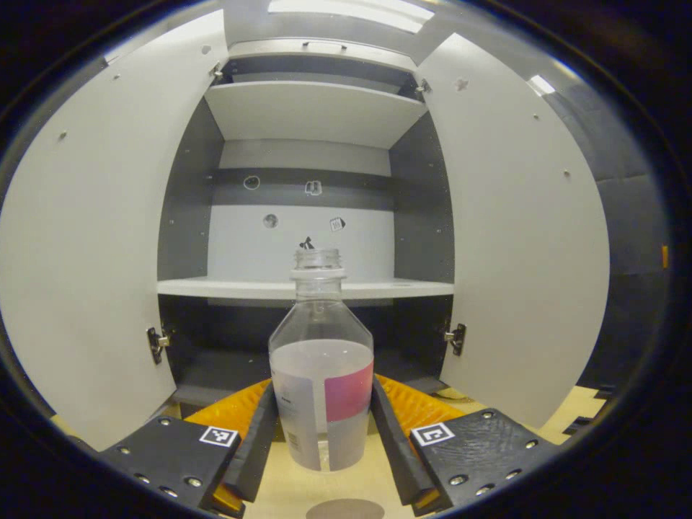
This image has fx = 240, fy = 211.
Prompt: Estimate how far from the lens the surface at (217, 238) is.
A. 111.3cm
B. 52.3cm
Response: B

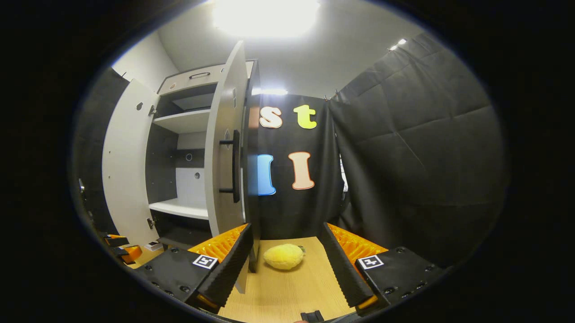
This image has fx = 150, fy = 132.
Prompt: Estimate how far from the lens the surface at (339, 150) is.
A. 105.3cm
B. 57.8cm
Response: A

